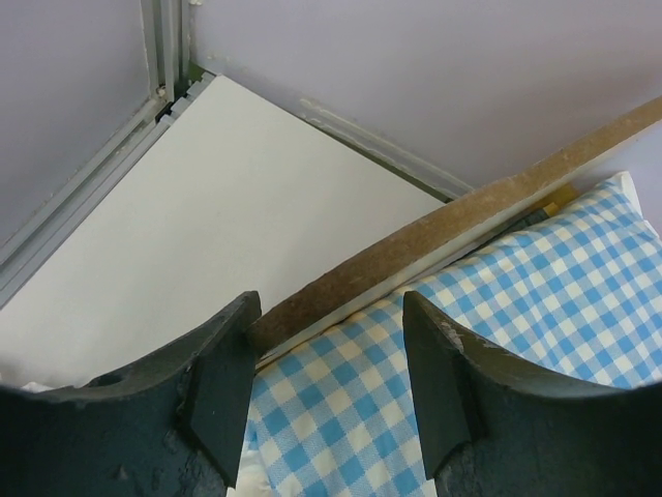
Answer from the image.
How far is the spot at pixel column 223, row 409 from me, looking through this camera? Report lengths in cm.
9.5
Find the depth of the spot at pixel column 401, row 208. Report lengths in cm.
40.4
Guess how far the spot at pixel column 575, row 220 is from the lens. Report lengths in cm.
30.8
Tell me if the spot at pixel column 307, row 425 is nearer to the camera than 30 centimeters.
Yes
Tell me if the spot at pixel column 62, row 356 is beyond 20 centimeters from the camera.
Yes
